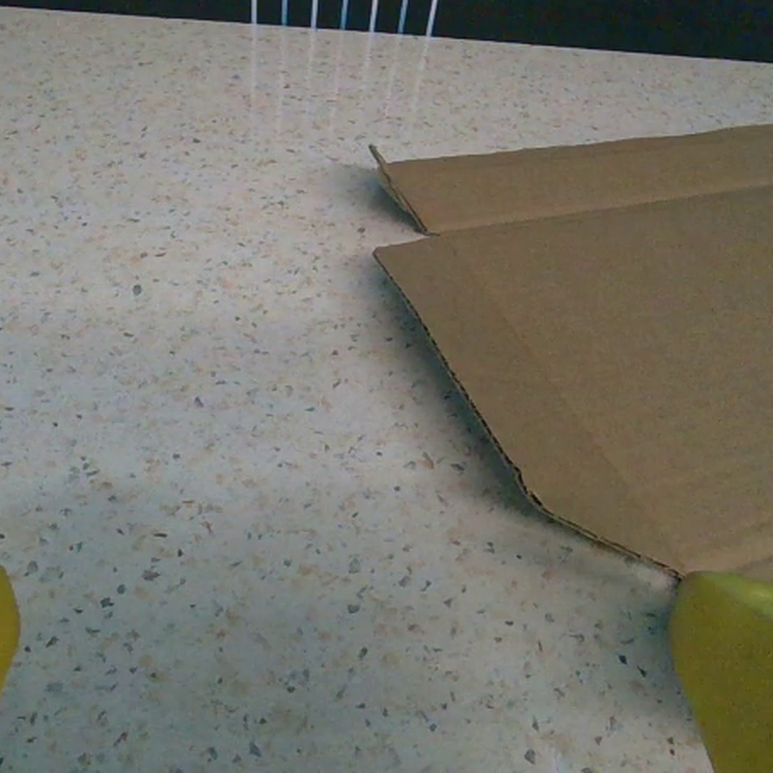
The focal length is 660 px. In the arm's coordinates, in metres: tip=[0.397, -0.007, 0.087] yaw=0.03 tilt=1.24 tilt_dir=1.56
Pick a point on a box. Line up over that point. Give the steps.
Box: at (671, 347)
Spot straight below the gripper: (302, 748)
Gap right in the image ≈ 0.132 m
Gap up in the image ≈ 0.138 m
Image right, in the arm's axes = (cos(yaw), sin(yaw)) = (cos(0.03), sin(0.03)) = (1.000, 0.030)
Image up, in the arm's axes = (-sin(yaw), cos(yaw)) = (-0.030, 1.000)
Move = gap right × image right + gap up × image up = 0.132 × (1.000, 0.030) + 0.138 × (-0.030, 1.000) = (0.128, 0.142) m
Goal = tip + move = (0.397, -0.007) + (0.128, 0.142) = (0.525, 0.135) m
Distance to move = √(0.128² + 0.142²) = 0.191 m
Lined up before the move (within 0.02 m)? 0.191 ≥ 0.02, so no
